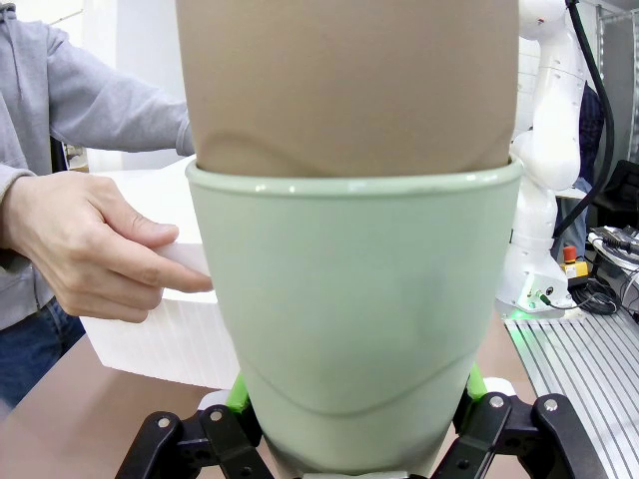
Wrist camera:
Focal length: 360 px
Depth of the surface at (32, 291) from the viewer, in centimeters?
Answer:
About 50.6 centimeters.
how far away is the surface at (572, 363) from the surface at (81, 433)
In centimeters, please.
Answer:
My estimate is 80.4 centimeters.
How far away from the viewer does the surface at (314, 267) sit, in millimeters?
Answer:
I'd say 62 millimeters.
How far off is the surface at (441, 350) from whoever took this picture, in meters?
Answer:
0.073 meters from the camera.
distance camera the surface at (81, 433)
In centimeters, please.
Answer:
About 28.5 centimeters from the camera.
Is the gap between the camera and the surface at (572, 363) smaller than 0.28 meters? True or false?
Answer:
False
